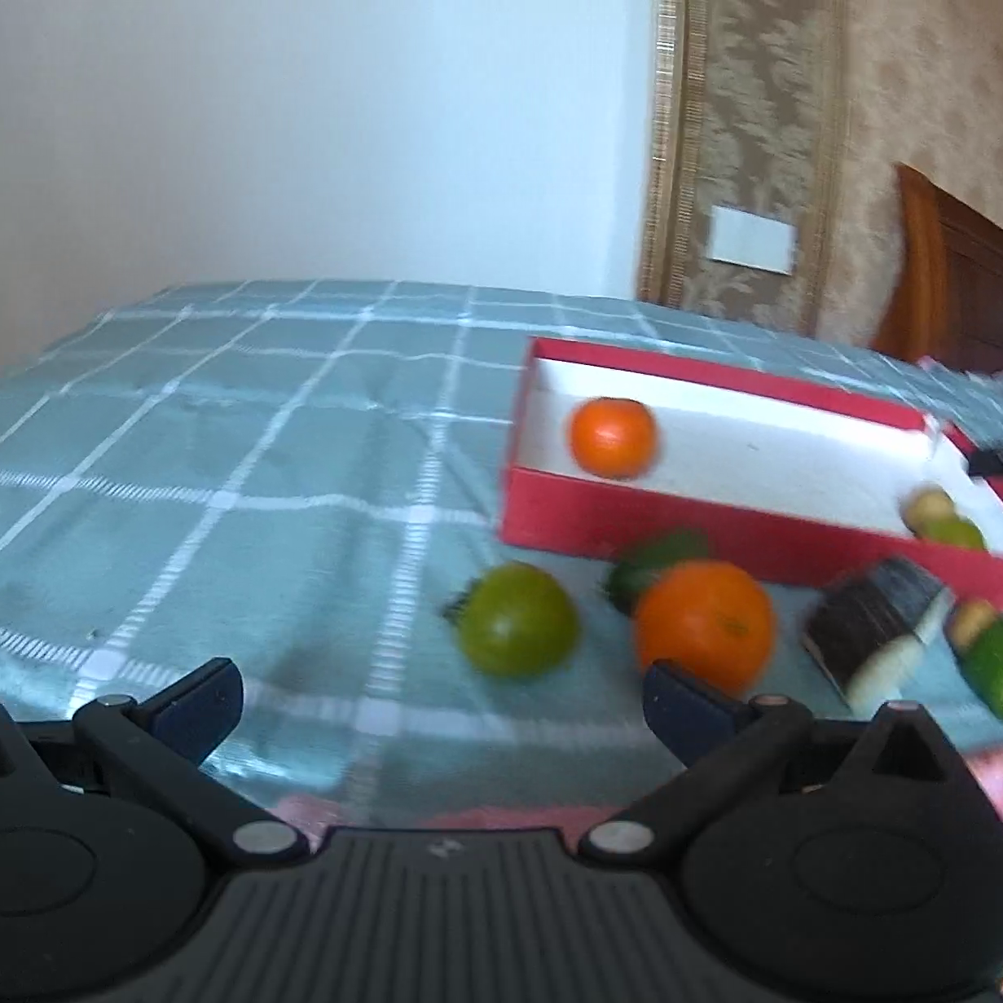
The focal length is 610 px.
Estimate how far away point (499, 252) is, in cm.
85.6
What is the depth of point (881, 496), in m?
0.287
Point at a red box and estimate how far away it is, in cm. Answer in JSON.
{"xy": [797, 476], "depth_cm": 29.7}
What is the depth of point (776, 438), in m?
0.338
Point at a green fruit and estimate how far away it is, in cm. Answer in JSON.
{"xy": [516, 623], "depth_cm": 16.1}
